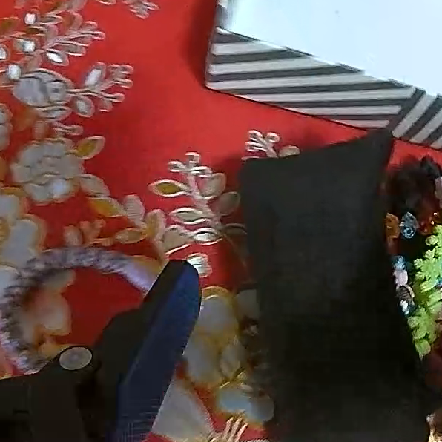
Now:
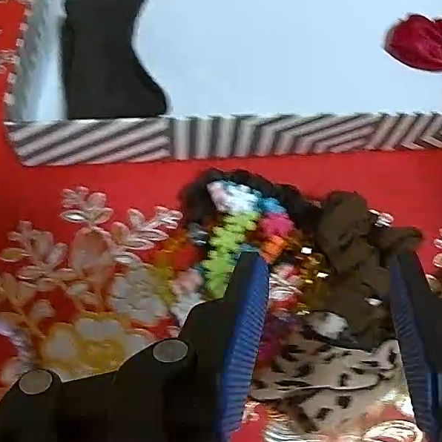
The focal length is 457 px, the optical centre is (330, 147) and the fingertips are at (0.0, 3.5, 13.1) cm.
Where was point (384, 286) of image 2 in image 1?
out of view
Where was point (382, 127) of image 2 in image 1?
out of view
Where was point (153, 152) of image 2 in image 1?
[372, 119]
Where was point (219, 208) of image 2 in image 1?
out of view
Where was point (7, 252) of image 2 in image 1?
[161, 183]
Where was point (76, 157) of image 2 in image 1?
[278, 97]
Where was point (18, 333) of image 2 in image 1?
[155, 286]
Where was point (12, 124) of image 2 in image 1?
[224, 32]
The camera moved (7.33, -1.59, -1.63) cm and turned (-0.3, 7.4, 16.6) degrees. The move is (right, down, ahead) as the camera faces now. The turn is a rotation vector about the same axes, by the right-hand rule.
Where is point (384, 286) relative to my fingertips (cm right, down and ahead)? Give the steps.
In image 1: out of view, so can't triangulate
Estimated depth ≈ 18.9 cm
Right of the camera ≈ 2.3 cm
Down from the camera ≈ 5.9 cm
Offset = (right, down, depth) − fingertips = (2.3, 5.9, 18.9) − (0.0, 3.5, 13.1) = (2.3, 2.4, 5.8) cm
Between the fingers? no
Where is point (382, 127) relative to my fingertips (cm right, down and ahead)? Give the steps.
In image 1: out of view, so can't triangulate
Estimated depth ≈ 23.4 cm
Right of the camera = (x − centre x) × depth ÷ focal length = (382 − 330) × 23.4 ÷ 457 = 2.7 cm
Down from the camera = (y − centre y) × depth ÷ focal length = (127 − 147) × 23.4 ÷ 457 = -1.0 cm
Offset = (right, down, depth) − fingertips = (2.7, -1.0, 23.4) − (0.0, 3.5, 13.1) = (2.7, -4.5, 10.3) cm
Between the fingers? no
